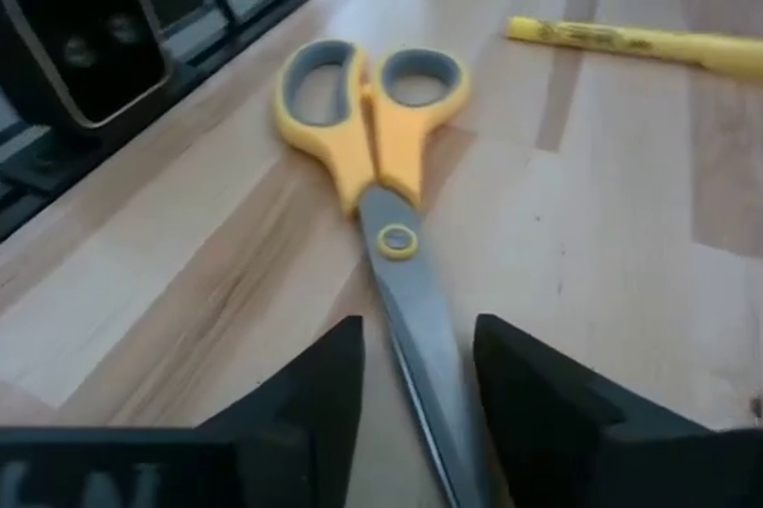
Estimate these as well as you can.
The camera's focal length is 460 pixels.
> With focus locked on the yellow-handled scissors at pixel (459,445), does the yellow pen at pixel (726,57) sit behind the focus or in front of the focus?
Behind the focus.
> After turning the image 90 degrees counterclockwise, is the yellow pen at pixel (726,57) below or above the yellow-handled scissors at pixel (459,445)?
Above.
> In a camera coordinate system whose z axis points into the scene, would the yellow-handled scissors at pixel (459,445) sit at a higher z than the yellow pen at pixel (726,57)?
No.
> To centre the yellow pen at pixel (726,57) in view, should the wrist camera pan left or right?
Right.
